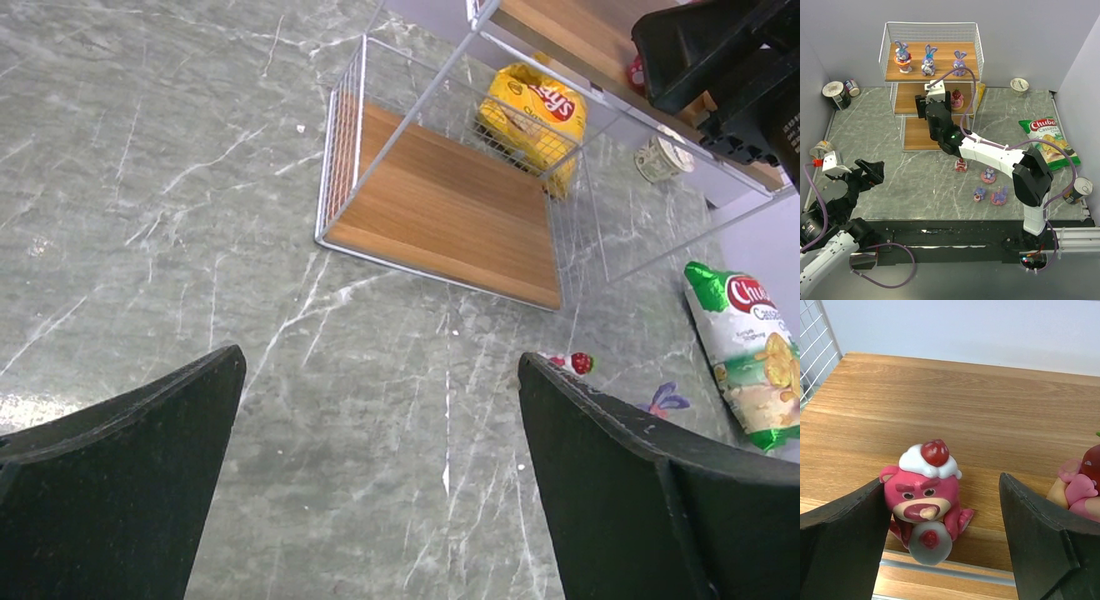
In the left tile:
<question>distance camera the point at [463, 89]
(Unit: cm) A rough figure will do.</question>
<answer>66 cm</answer>
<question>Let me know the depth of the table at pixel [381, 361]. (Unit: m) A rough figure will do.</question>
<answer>0.44 m</answer>
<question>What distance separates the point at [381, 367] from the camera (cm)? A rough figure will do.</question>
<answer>43 cm</answer>
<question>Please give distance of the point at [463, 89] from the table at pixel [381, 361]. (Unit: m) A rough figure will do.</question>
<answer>0.43 m</answer>
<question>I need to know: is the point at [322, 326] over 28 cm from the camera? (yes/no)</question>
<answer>Yes</answer>
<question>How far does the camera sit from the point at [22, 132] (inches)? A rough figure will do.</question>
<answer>14 in</answer>
